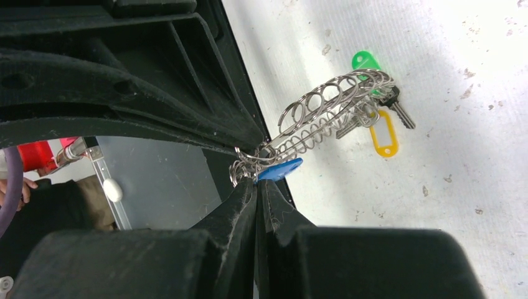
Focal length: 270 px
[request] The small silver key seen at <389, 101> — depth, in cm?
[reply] Roughly 26.2 centimeters from the viewpoint.
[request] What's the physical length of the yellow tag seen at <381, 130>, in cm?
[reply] About 4.0 centimeters, I think.
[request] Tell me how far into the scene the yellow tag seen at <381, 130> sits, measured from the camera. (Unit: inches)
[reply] Looks like 10.8 inches.
